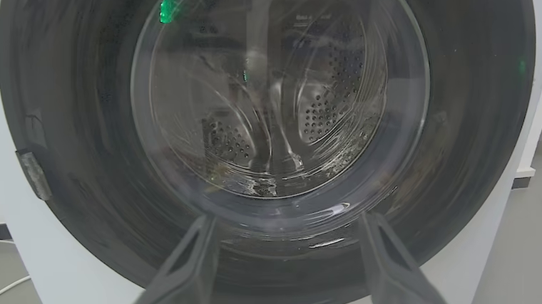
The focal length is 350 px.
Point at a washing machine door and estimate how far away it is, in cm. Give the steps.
Position in the image: (65, 130)
Endpoints: (11, 134), (518, 134)
Apparent span = 518 - 11 = 507 px
True span: about 48.8 cm
Depth = focal length * true span / apparent span = 350 * 48.8 / 507 = 33.7 cm
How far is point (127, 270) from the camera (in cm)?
37.7
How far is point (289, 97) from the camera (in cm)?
39.2
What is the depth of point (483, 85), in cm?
34.7
